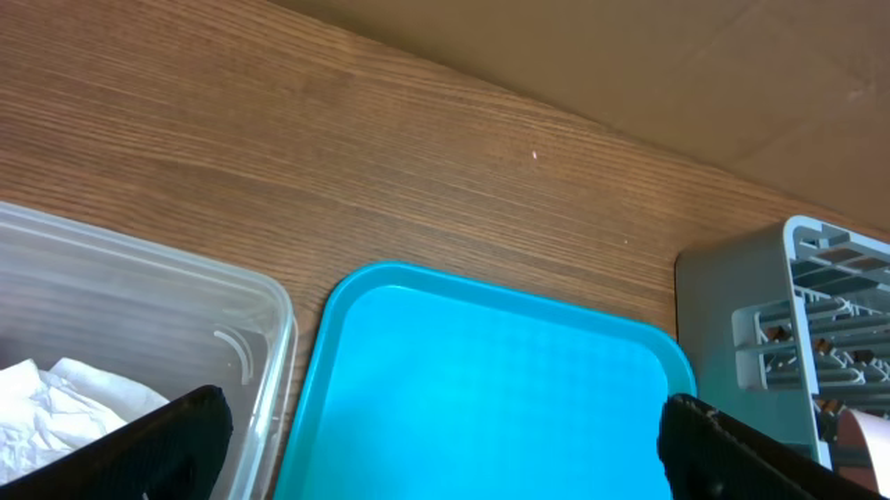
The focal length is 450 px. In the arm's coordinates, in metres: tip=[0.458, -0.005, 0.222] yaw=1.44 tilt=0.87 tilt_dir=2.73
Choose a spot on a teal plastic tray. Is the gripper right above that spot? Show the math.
Teal plastic tray: at (487, 389)
Spot straight below the gripper: (337, 419)
Offset right in the image ≈ 0.106 m
Offset up in the image ≈ 0.022 m
Image right, in the arm's axes = (cos(yaw), sin(yaw)) = (cos(1.44), sin(1.44)) = (0.130, 0.991)
Image up, in the arm's axes = (-sin(yaw), cos(yaw)) = (-0.991, 0.130)
Move = offset right * image right + offset up * image up = 0.106 * (0.130, 0.991) + 0.022 * (-0.991, 0.130) = (-0.008, 0.108) m
Goal = tip + move = (0.458, -0.005) + (-0.008, 0.108) = (0.450, 0.103) m
Length of the move = sqrt((-0.008)^2 + 0.108^2) = 0.108 m
Lined up (within 0.02 m)? 0.108 >= 0.02, so no
